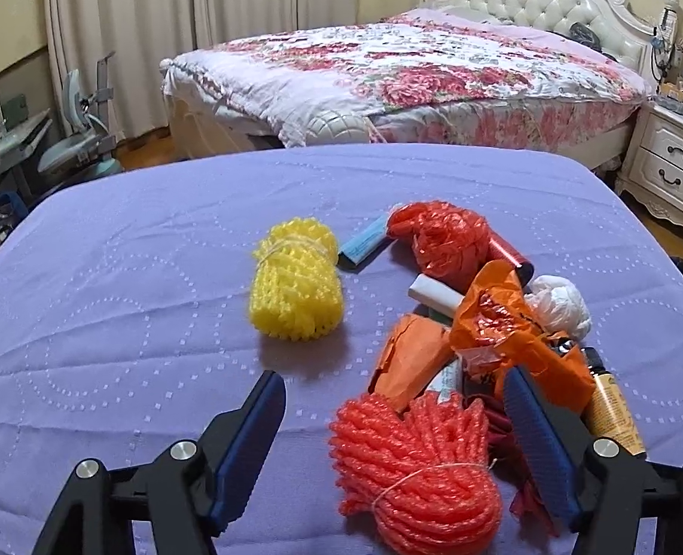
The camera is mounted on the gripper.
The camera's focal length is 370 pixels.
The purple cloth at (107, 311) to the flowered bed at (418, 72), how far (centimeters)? Approximately 70.3 cm
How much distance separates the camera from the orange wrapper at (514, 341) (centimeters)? Approximately 13.2 cm
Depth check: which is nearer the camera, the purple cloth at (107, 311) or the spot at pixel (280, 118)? The purple cloth at (107, 311)
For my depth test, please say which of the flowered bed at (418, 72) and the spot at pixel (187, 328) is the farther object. The flowered bed at (418, 72)
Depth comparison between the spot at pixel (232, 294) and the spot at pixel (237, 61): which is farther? The spot at pixel (237, 61)
